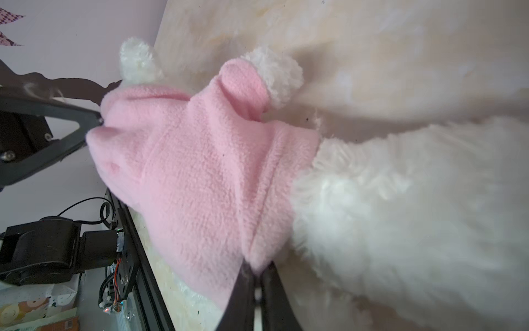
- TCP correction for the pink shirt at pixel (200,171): left by 2.8 cm; up by 3.7 cm
